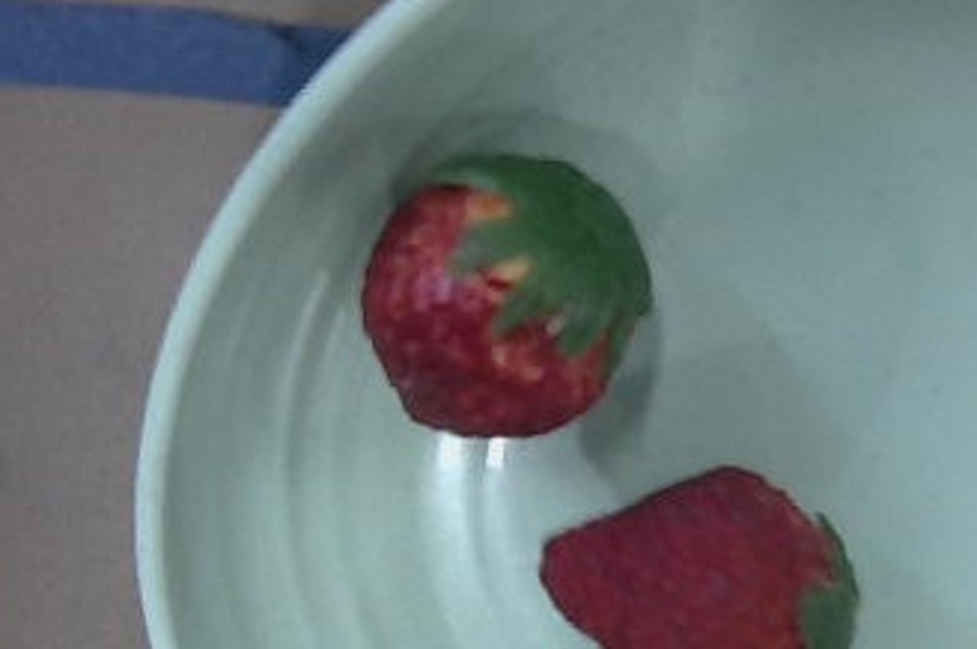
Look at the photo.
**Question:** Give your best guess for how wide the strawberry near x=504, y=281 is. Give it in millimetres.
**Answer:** Something like 29 millimetres.

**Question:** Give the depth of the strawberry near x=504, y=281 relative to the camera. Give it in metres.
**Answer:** Its depth is about 0.145 metres.

